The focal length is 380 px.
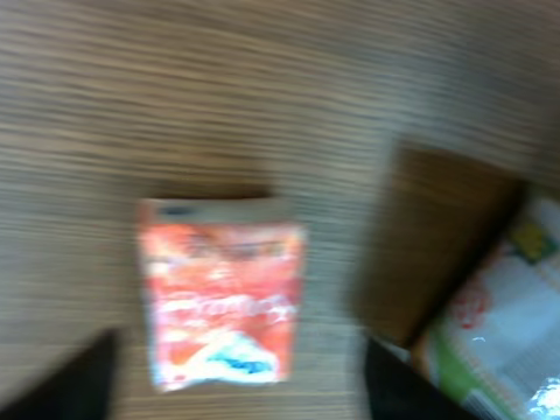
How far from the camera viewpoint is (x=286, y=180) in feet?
0.479

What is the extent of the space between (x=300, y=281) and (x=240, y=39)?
0.102 metres

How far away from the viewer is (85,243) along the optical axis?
0.439 ft

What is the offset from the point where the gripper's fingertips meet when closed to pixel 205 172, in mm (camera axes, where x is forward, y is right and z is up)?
(41, -16, 48)

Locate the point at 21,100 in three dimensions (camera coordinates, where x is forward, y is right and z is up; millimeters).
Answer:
(108, -80, 34)

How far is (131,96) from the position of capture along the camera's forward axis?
117 millimetres

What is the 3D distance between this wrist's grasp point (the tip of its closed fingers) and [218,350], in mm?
57

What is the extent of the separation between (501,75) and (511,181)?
4.9 cm

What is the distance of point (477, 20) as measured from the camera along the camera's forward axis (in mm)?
139

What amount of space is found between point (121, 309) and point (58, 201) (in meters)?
0.053

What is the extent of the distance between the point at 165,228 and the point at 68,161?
0.040 m

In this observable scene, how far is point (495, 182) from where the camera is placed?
175 millimetres

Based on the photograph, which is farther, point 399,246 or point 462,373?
point 399,246

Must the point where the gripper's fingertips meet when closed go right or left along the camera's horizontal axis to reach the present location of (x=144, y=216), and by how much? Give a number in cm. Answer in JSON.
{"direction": "left", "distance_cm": 4.0}

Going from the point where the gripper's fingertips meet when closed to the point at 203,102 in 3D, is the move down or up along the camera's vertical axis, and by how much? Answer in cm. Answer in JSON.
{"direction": "up", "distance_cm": 7.0}

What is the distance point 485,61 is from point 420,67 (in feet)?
0.088

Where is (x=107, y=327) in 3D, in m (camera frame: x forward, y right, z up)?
(0.153, -0.073, -0.050)

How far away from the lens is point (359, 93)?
139mm

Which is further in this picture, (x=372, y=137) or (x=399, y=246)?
(x=399, y=246)

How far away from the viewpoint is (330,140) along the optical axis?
0.470 feet

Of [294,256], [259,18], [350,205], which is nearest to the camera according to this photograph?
[259,18]

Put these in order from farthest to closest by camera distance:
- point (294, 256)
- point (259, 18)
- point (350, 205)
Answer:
point (350, 205) → point (294, 256) → point (259, 18)

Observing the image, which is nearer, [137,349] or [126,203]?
[126,203]

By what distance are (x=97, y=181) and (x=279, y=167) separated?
0.065 metres

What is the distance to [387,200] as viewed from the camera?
0.163 m

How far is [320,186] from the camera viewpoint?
0.496 feet

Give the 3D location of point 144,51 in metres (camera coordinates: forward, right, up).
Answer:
(0.112, -0.042, 0.049)
